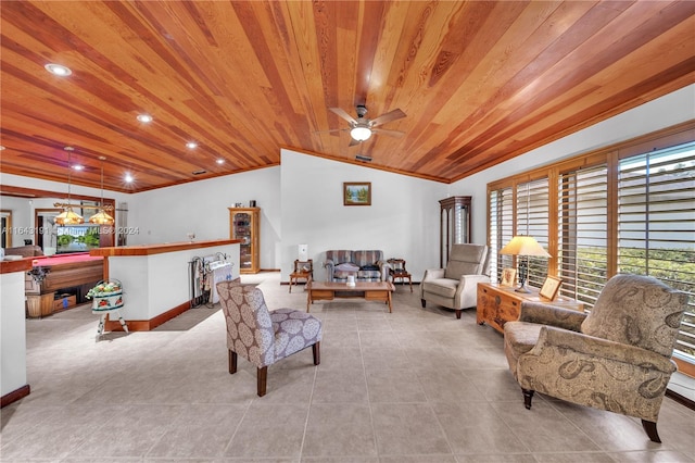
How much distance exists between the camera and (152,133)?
412cm

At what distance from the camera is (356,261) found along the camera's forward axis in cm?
586

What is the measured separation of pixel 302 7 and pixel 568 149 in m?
3.09

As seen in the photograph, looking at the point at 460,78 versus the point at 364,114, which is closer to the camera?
the point at 460,78

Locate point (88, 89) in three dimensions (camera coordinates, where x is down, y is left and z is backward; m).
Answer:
(-1.51, 2.76, -2.78)

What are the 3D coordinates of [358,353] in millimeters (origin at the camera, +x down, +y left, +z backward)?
(1285, -120, -2742)

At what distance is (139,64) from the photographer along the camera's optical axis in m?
2.42

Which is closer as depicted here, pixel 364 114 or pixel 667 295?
pixel 667 295

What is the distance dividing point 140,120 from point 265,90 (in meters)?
1.98

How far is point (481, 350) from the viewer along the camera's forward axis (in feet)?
9.27

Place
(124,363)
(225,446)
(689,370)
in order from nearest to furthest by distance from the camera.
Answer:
(225,446) < (689,370) < (124,363)

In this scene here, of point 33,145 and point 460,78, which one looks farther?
point 33,145

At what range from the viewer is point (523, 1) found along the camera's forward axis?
1494 mm

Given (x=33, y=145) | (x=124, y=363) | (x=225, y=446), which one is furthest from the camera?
(x=33, y=145)

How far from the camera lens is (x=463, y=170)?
5227mm

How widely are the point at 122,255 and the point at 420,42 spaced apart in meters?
4.03

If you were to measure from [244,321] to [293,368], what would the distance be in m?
0.75

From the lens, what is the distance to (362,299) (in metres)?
4.73

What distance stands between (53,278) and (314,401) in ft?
14.6

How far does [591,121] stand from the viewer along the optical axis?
2.65 meters

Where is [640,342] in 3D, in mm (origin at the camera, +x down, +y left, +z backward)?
(710, -1866, -1662)

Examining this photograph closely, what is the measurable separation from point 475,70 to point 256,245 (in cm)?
687

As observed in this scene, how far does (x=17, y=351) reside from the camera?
1.99 meters
